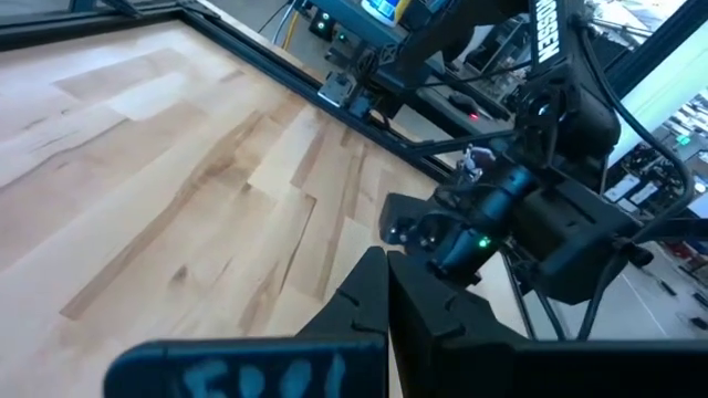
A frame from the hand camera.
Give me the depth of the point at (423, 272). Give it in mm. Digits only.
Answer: 88
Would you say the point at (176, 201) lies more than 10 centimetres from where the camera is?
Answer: yes
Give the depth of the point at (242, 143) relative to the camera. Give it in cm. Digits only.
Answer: 47.8
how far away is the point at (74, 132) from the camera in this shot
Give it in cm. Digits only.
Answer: 34.1
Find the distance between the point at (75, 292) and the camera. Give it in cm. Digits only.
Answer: 24.6
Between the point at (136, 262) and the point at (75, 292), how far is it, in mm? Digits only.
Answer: 45
